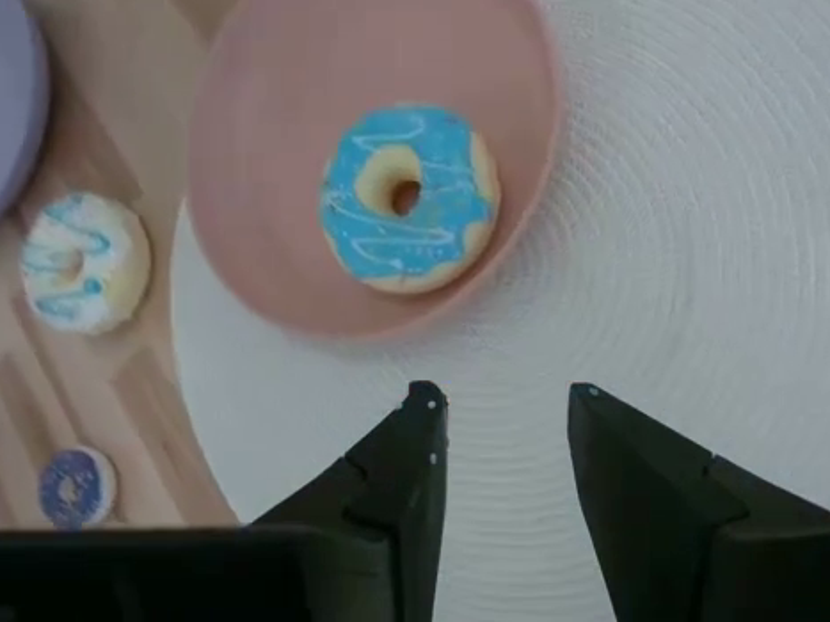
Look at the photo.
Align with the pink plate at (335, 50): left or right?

For the pink plate at (335, 50), it's left.

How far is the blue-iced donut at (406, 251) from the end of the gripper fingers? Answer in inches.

5.5 in in a straight line.

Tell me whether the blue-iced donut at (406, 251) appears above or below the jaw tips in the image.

In the image, the blue-iced donut at (406, 251) is above the jaw tips.

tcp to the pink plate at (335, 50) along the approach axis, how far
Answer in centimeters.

The pink plate at (335, 50): 22.3 cm.

